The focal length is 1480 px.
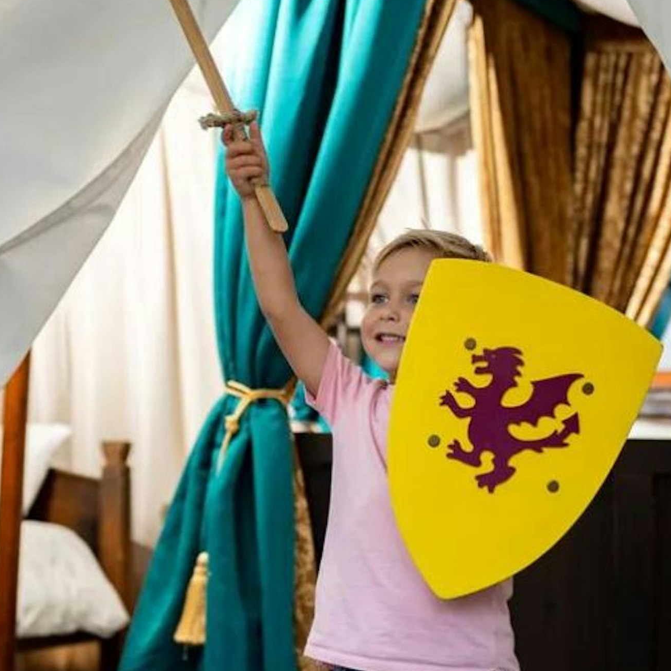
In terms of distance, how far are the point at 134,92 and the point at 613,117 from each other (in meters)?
1.97

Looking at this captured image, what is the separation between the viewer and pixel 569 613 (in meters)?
3.04

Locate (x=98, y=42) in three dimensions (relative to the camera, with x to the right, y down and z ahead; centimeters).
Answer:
(-35, -43, 216)

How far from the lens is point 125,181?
7.26 ft

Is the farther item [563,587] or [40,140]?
[563,587]

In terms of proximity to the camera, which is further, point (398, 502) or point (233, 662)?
point (233, 662)

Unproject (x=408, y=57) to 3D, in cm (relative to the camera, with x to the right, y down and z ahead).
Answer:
(15, -56, 298)

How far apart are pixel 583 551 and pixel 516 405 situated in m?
1.22

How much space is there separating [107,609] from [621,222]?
1653 mm

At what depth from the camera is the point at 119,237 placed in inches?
171

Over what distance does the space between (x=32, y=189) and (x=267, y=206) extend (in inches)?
15.5

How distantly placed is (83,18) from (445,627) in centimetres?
101

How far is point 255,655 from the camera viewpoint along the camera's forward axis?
2.94 metres

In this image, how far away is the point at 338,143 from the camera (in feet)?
9.60

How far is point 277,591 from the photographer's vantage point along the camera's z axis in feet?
9.60

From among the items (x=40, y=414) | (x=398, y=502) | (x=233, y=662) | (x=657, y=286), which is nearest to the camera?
(x=398, y=502)

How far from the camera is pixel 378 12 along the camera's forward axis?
2.91 meters

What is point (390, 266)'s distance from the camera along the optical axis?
6.74 feet

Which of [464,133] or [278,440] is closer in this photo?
[278,440]

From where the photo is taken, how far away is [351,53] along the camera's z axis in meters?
2.92

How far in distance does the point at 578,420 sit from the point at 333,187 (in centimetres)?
115

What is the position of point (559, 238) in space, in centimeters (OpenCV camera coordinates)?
(57, -25, 378)

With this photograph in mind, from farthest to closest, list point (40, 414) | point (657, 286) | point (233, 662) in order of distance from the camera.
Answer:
point (40, 414), point (657, 286), point (233, 662)
